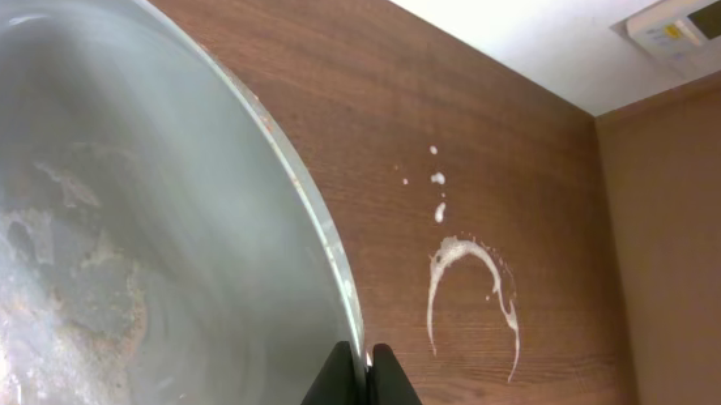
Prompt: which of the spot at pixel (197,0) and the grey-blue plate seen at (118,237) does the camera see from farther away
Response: The spot at pixel (197,0)

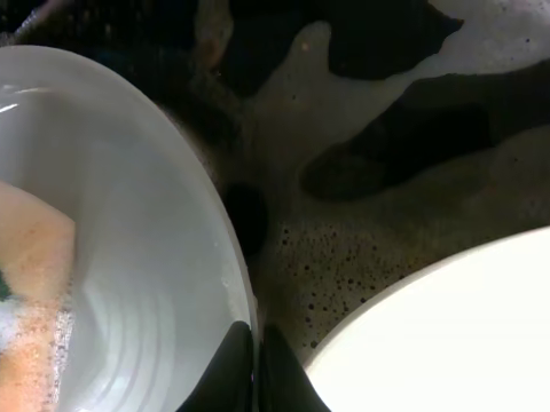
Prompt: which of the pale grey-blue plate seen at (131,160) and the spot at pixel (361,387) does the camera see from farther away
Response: The pale grey-blue plate seen at (131,160)

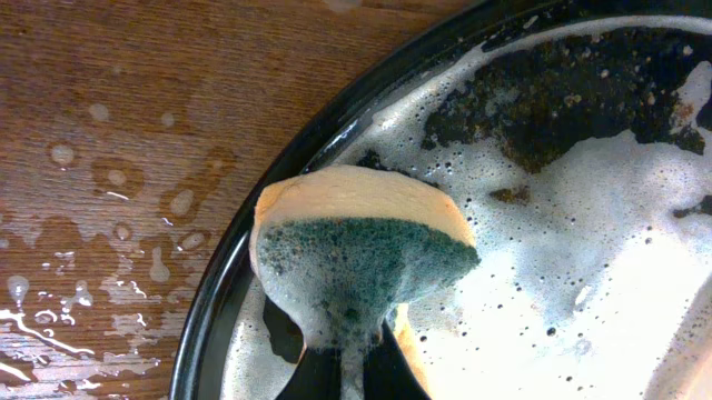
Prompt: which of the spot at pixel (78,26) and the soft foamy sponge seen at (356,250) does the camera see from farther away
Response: The spot at pixel (78,26)

